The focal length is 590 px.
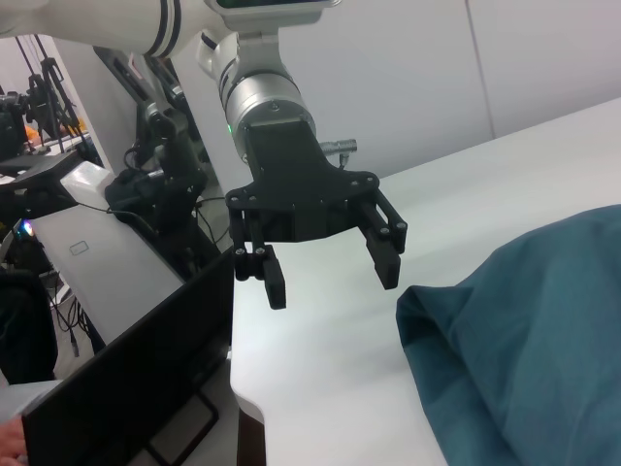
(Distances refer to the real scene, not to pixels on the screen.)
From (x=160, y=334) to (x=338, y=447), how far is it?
16.63 inches

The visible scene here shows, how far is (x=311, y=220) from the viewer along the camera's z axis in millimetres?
342

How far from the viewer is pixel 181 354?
0.74 meters

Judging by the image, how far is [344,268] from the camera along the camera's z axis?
1.857ft

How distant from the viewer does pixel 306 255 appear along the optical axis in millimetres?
627

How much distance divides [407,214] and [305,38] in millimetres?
291

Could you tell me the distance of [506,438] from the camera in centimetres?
28.7

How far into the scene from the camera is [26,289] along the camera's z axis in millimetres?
2097

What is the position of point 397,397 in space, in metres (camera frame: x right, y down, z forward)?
(0.050, 0.099, 0.361)

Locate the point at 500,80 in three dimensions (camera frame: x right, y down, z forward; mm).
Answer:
(258, -217, 829)

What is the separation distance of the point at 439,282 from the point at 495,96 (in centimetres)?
45.2

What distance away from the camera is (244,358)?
18.33 inches

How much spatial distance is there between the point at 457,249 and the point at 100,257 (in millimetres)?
1505

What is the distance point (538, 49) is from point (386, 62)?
210 millimetres

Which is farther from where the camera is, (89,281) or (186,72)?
(89,281)

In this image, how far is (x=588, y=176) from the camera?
0.59m

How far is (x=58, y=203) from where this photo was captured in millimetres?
1748

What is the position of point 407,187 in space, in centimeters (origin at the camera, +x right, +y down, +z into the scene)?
(11.4, -6.0, 73.6)

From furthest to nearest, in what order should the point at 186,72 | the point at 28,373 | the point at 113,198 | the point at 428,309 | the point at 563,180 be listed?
the point at 28,373, the point at 113,198, the point at 186,72, the point at 563,180, the point at 428,309

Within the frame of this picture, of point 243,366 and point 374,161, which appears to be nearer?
point 243,366

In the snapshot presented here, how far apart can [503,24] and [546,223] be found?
397 mm

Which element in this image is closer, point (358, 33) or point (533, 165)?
point (533, 165)

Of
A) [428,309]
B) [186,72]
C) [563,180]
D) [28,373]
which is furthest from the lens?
[28,373]
